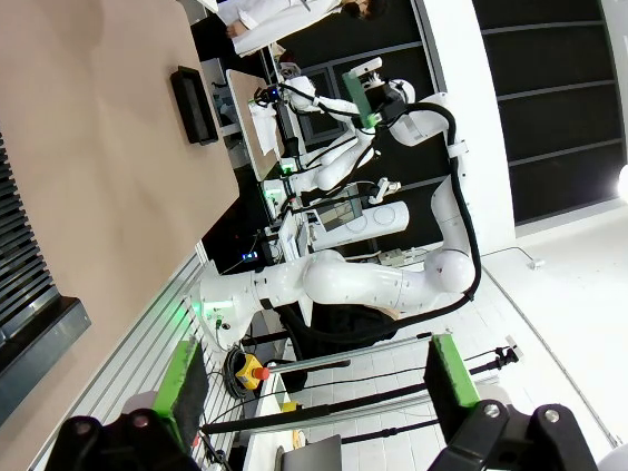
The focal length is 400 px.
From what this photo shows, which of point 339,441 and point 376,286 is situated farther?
point 339,441

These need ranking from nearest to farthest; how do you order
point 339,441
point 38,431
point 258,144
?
point 38,431 → point 339,441 → point 258,144

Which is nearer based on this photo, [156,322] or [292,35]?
[156,322]

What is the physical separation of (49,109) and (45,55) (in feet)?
0.254

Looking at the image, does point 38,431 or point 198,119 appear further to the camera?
point 198,119

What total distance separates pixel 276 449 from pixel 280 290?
1.798 ft

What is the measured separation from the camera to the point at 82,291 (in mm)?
405

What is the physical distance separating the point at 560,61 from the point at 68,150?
215.82 inches

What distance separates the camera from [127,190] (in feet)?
1.826

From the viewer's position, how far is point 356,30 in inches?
168.51

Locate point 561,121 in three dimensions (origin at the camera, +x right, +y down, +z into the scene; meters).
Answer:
(3.216, -1.474, 4.418)

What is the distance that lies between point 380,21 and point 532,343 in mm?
3808

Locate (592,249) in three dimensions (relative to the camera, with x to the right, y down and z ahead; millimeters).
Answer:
(3348, 179, 4045)

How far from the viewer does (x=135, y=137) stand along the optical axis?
0.607 meters

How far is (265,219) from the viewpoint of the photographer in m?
2.067

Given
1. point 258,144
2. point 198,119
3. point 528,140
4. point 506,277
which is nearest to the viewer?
point 198,119

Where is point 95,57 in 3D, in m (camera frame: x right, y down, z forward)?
(-0.333, -0.269, 0.509)

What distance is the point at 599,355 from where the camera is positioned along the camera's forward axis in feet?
8.612

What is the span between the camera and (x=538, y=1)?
3869mm

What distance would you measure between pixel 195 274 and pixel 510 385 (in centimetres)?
275.9

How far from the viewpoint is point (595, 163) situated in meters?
4.587

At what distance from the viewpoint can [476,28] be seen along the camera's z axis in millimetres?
3952

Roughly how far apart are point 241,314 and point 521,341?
3.040 m
